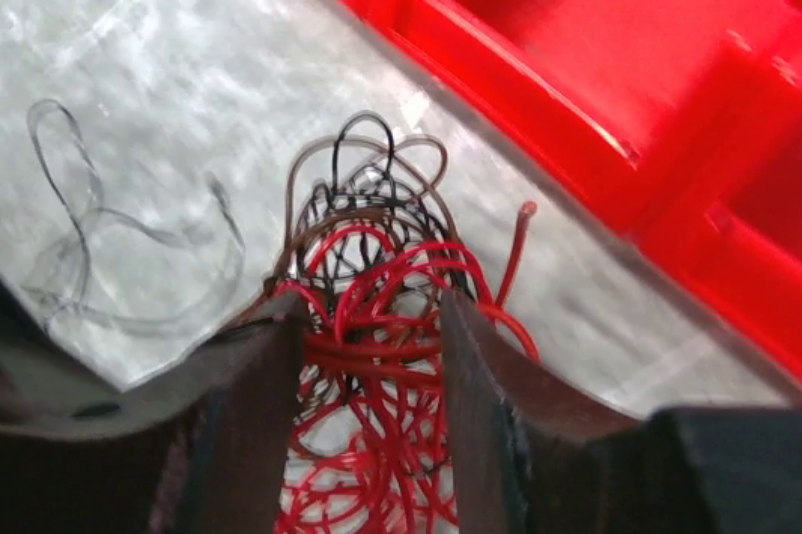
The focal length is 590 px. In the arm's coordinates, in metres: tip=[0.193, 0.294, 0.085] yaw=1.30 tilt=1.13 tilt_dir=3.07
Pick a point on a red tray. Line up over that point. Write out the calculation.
Red tray: at (653, 27)
Where the gripper would land: (457, 319)
Gap right in the picture ≈ 0.074 m
Gap up in the picture ≈ 0.100 m
Picture right, in the arm's axes = (cos(yaw), sin(yaw)) = (cos(1.30), sin(1.30)) = (0.267, 0.964)
Picture up, in the arm's axes = (-sin(yaw), cos(yaw)) = (-0.964, 0.267)
Move = gap right × picture right + gap up × picture up = 0.074 × (0.267, 0.964) + 0.100 × (-0.964, 0.267) = (-0.077, 0.098) m
Target = tip + move = (0.193, 0.294) + (-0.077, 0.098) = (0.116, 0.392) m
Length of the move = √((-0.077)² + 0.098²) = 0.125 m
Lined up to begin with (within 0.02 m)? 0.125 ≥ 0.02, so no
